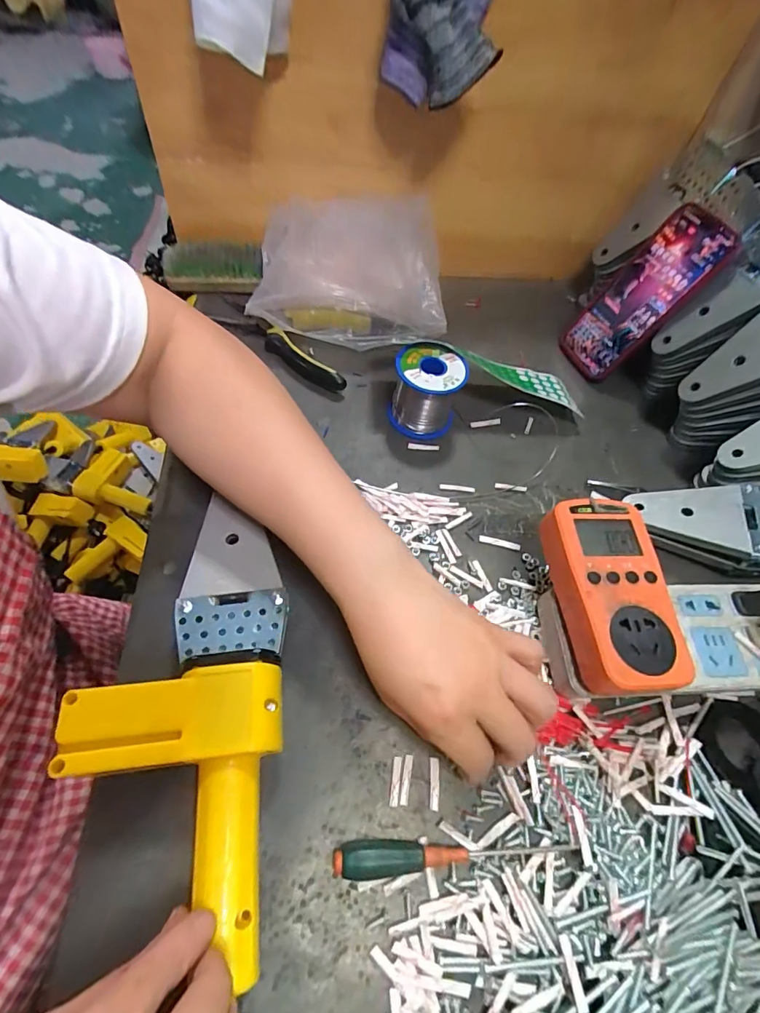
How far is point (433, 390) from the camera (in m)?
0.403
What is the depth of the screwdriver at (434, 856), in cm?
26.3
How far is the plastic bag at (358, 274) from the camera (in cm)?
49.0
